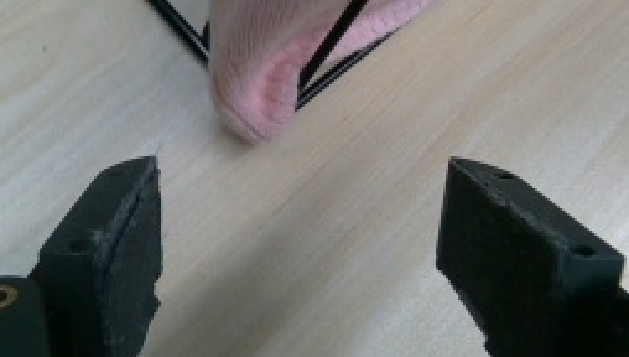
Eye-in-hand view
Relative to the camera, point column 325, row 192 sits at a depth of 6.3 inches.
Depth comparison of point column 580, row 110 and point column 162, row 323: the farther is point column 580, row 110.
Judging by eye, point column 214, row 286 is 5.8 inches from the camera.
Comparing point column 560, row 202 with point column 231, row 239, the nearer to the camera is point column 231, row 239.
The camera depth at point column 75, row 16 is 6.3 inches.
